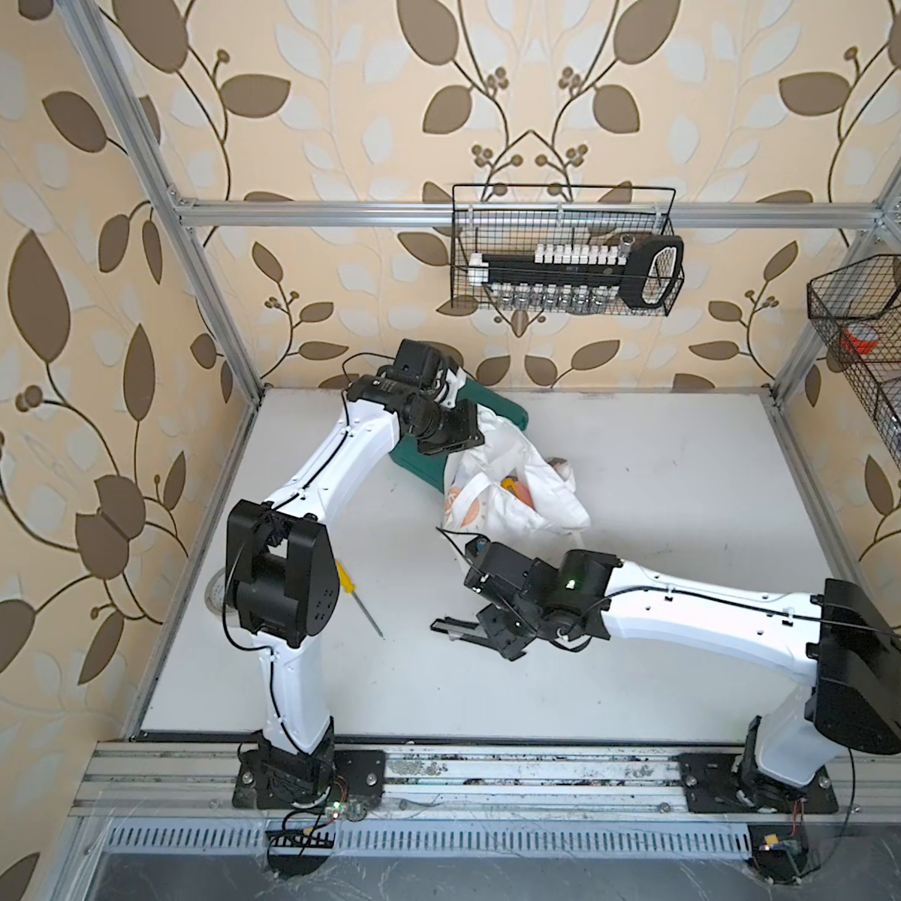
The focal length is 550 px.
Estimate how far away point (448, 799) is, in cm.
74.5
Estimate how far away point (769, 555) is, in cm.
98.3
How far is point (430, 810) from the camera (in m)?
0.736
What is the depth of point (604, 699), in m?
0.827
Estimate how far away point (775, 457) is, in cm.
111.9
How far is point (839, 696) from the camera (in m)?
0.418
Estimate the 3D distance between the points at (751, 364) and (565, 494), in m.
0.595
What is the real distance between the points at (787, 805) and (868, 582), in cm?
51.8
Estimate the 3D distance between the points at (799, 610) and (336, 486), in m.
0.430
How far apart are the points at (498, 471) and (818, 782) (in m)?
0.649
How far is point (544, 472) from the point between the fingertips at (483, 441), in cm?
11.3
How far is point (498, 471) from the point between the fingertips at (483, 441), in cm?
13.5
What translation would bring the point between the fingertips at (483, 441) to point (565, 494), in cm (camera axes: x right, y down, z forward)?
13.8, 8.9, 2.4
